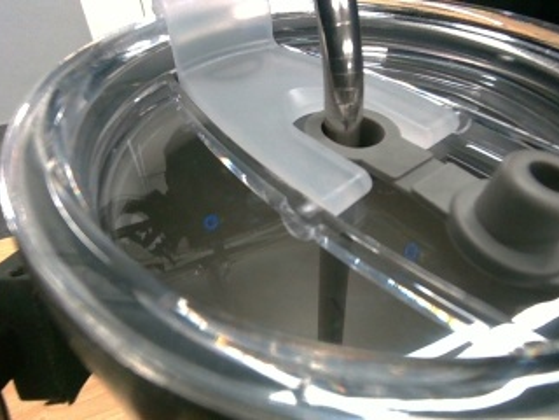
Judging by eye, the spot at pixel (x=9, y=32) is 1.35 m from the camera.
The spot at pixel (x=9, y=56) appears at a camera distance of 1.40 m.
From the viewpoint of this photo, the spot at pixel (x=16, y=74) is 1.44 m away.
The distance between the lens and the spot at pixel (x=16, y=70) is 1.44 m.
The range from the camera to the spot at pixel (x=53, y=41) is 1.41 m.
